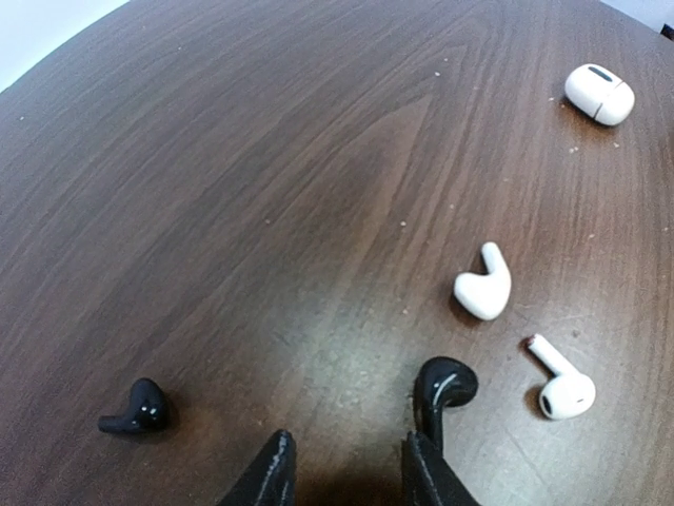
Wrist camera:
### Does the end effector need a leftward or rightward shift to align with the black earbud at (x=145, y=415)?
Left

